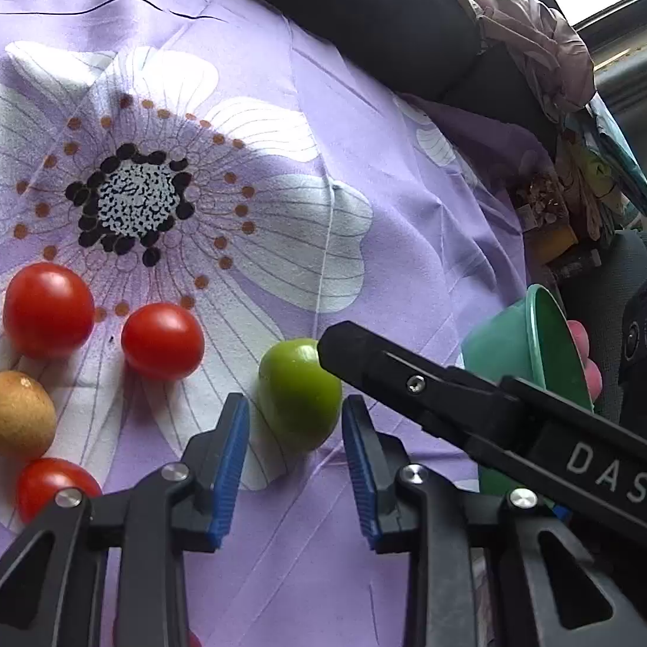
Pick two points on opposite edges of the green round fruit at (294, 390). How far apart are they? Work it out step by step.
True size ≈ 4.3 cm
Opposite edges: (269, 347), (324, 441)
Size in pixels = sqrt((324 - 269)^2 + (441 - 347)^2) = 109 px
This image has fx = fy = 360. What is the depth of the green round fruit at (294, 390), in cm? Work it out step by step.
Distance = focal length * true size / size in pixels = 360 * 4.3 / 109 = 14.2 cm
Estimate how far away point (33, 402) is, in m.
0.08
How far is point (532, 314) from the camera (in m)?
0.18
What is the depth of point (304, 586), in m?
0.12
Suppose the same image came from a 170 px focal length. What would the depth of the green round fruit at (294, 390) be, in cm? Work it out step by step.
Distance = focal length * true size / size in pixels = 170 * 4.3 / 109 = 6.7 cm
